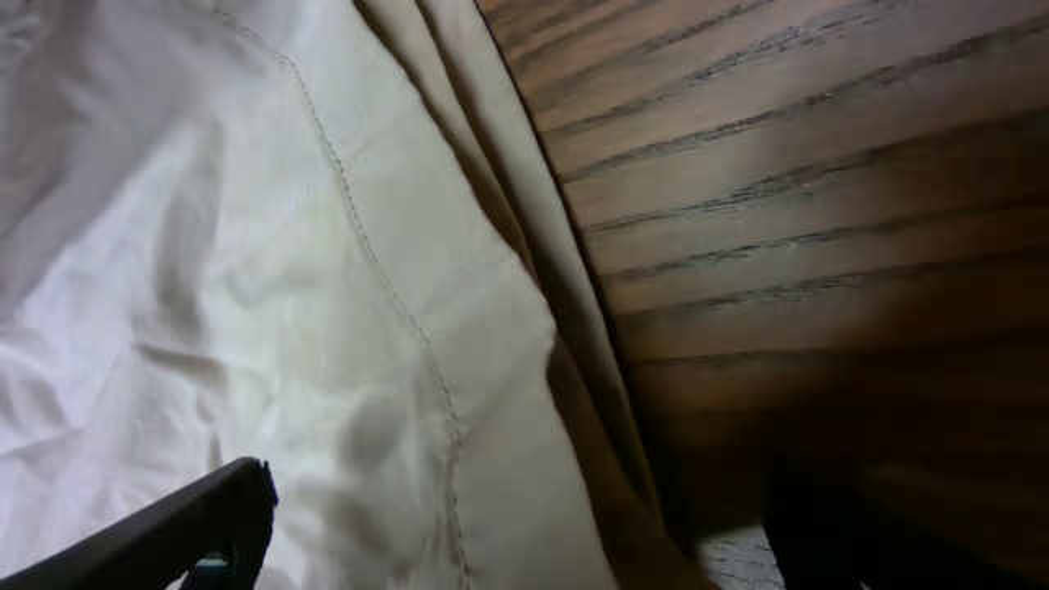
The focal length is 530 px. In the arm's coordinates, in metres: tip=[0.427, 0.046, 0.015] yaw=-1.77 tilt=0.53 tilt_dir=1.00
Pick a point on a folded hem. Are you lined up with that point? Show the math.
Folded hem: pixel (582, 394)
Where the gripper would land: (567, 436)
Offset right in the picture ≈ 0.001 m
Offset up in the picture ≈ 0.008 m
Picture right, in the arm's axes = (cos(yaw), sin(yaw)) = (cos(-1.77), sin(-1.77)) = (-0.198, -0.980)
Picture up, in the arm's axes = (-sin(yaw), cos(yaw)) = (0.980, -0.198)
Move = offset right · picture right + offset up · picture up = 0.001 · (-0.198, -0.980) + 0.008 · (0.980, -0.198) = (0.008, -0.003) m
New position = tip + move = (0.427, 0.046) + (0.008, -0.003) = (0.435, 0.043) m
Length of the move = √(0.008² + (-0.003)²) = 0.009 m
Lined up (within 0.02 m)? 0.009 < 0.02, so yes
